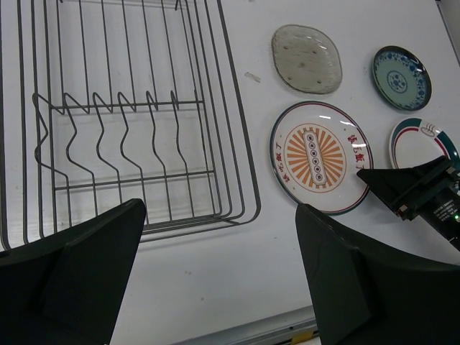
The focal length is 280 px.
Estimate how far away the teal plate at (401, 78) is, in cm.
60.0
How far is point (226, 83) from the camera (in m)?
0.476
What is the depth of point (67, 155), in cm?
37.5
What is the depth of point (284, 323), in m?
0.406
